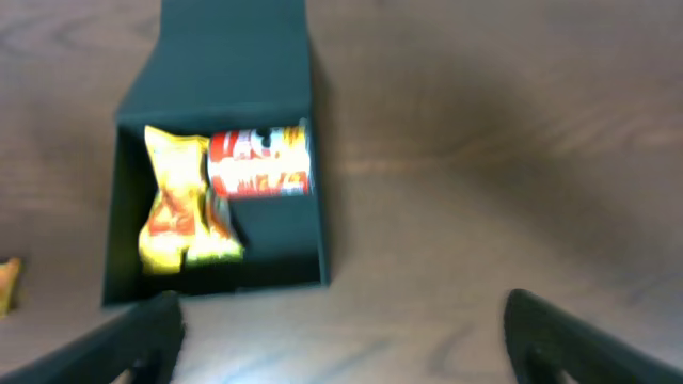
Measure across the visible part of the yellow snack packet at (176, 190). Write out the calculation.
Actual size ≈ 13.4 cm
Opposite edges: (164, 132), (193, 262)
Size in pixels = √((193 − 164)² + (262 − 132)²) = 133 px
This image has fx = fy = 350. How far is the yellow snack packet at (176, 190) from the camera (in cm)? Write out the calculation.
Distance from the camera = focal length × actual size / size in pixels = 350 × 13.4 / 133 = 35.3 cm
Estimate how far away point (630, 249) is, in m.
0.385
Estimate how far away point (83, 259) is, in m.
0.382
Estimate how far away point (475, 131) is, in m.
0.426
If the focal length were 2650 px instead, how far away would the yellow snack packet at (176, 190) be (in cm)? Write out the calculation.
Distance from the camera = focal length × actual size / size in pixels = 2650 × 13.4 / 133 = 267.0 cm
